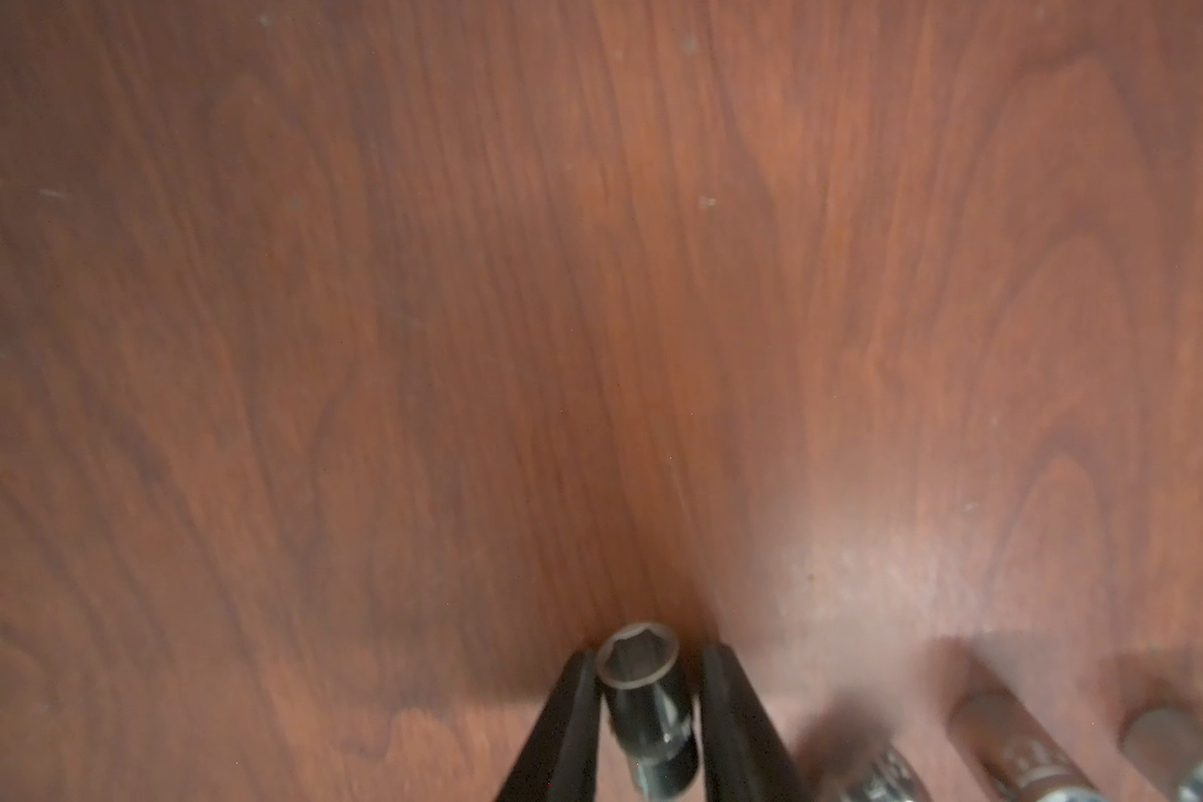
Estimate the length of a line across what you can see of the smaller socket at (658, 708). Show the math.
Physical size ≈ 1.5 cm
Edges: (610, 721), (691, 701)
Size in the image = √((691 − 610)² + (721 − 701)²) = 83 px
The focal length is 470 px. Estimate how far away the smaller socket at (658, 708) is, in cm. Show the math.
Depth = focal length × physical size ÷ size in the image = 470 × 1.5 ÷ 83 = 8.5 cm
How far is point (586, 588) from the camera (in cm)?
9.3
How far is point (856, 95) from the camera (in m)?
0.076
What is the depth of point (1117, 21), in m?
0.074
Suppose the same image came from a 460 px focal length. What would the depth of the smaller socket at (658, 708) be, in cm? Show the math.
Depth = focal length × physical size ÷ size in the image = 460 × 1.5 ÷ 83 = 8.3 cm
